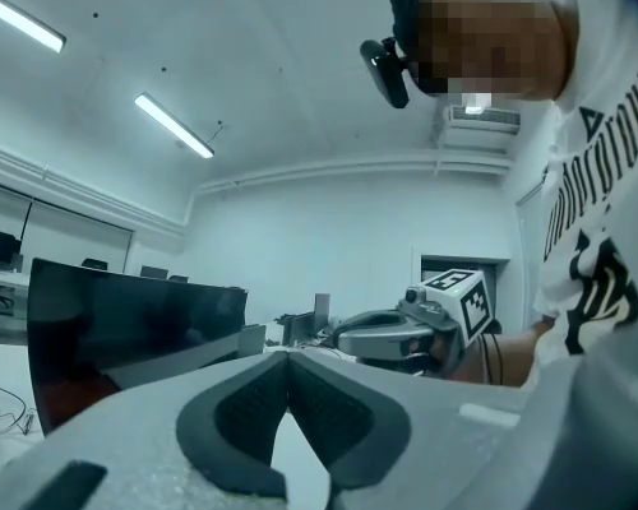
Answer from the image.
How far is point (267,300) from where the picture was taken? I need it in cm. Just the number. 289.1
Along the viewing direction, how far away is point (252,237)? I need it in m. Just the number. 3.212
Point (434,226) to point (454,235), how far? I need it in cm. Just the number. 29.4
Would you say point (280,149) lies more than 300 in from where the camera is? Nope.
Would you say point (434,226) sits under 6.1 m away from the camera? Yep.
